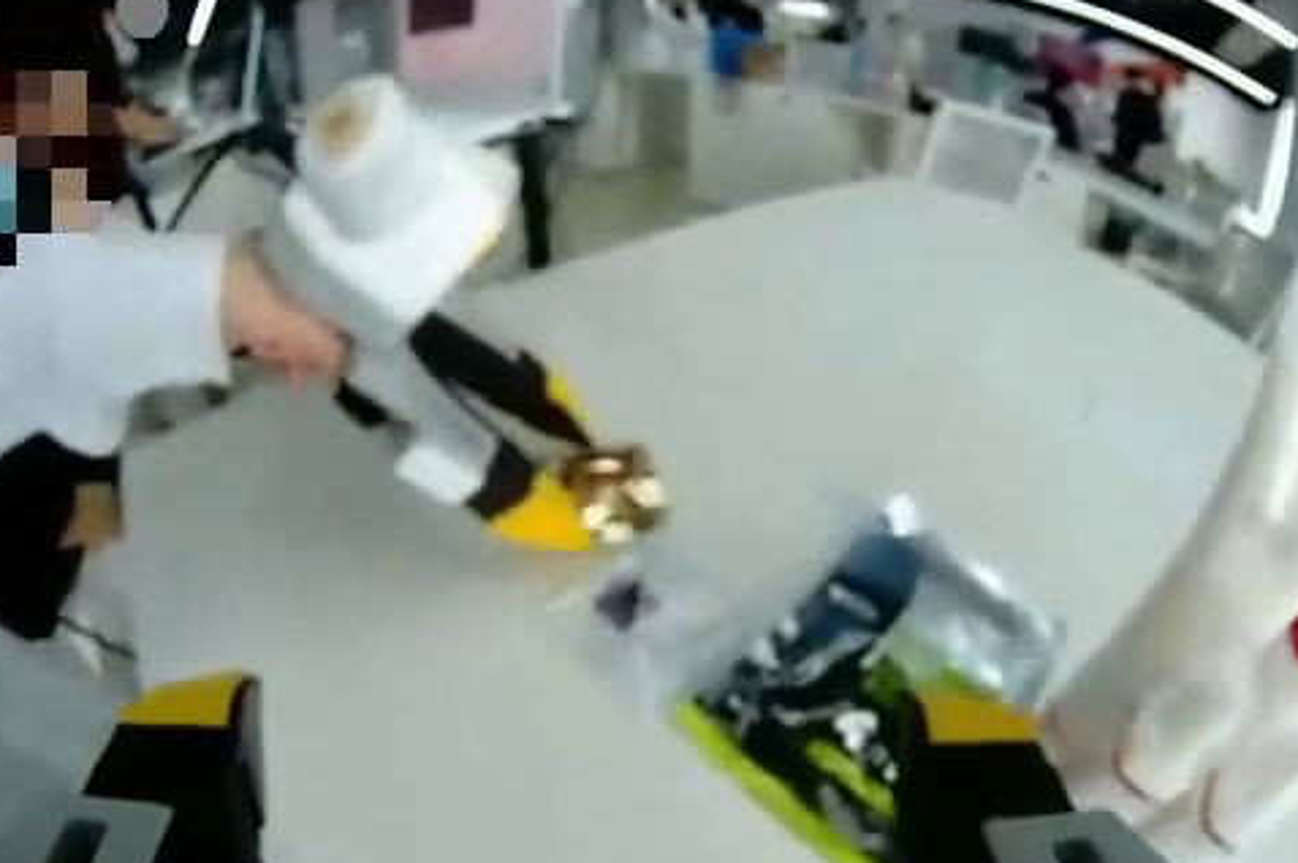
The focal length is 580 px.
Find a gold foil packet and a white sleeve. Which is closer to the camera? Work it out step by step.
Gold foil packet: pixel (615, 487), depth ≈ 27.4 cm
White sleeve: pixel (139, 305), depth ≈ 16.4 cm
Comparison: 16.4 < 27.4
Answer: white sleeve
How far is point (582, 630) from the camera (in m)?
0.225
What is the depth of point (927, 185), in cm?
83.4
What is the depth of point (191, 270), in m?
0.171
